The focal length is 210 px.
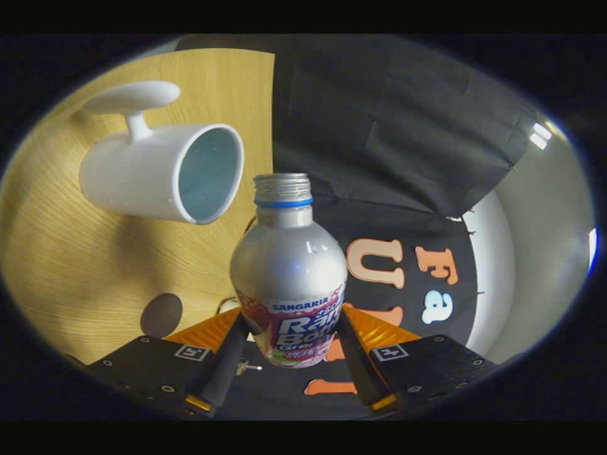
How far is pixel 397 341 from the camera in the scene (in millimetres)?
85

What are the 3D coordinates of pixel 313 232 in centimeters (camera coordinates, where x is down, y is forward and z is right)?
(0.3, 10.4, 0.5)

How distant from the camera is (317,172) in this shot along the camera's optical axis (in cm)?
89.3

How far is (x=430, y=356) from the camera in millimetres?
60

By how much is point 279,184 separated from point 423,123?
852 millimetres

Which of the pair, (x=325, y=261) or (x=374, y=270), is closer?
(x=325, y=261)

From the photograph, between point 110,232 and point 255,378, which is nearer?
point 110,232

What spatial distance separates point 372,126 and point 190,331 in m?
0.849

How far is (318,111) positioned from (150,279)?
2.512 feet

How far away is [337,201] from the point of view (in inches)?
40.36

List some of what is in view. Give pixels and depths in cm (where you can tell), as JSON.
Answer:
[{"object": "white cup", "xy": [143, 174]}, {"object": "wooden table", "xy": [67, 253]}, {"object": "silver bottle", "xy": [288, 258], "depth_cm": 9.3}, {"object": "small dark round coaster", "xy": [161, 315]}, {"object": "pale wall", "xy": [541, 240]}]

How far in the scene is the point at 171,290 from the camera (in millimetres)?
239

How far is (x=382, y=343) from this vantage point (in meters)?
0.085

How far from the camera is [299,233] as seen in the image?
0.328 ft

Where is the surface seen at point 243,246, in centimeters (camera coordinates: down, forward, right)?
(1.1, 10.1, -3.0)

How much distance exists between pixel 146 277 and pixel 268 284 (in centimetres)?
19.4

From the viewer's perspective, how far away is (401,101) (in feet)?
1.822

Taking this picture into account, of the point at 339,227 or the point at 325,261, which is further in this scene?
the point at 339,227
